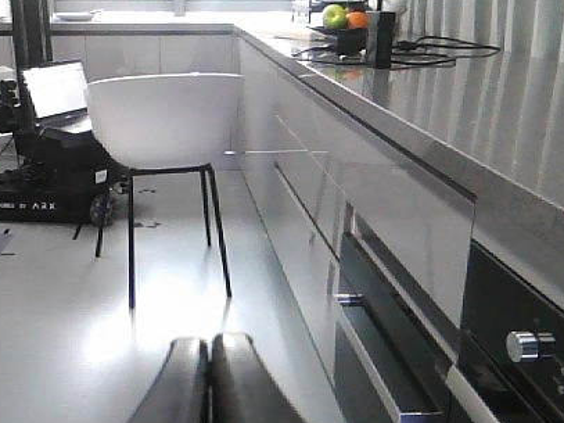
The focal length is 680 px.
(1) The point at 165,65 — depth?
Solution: 3.99 m
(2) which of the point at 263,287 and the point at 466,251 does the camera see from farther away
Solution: The point at 263,287
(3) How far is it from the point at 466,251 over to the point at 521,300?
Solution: 0.14 m
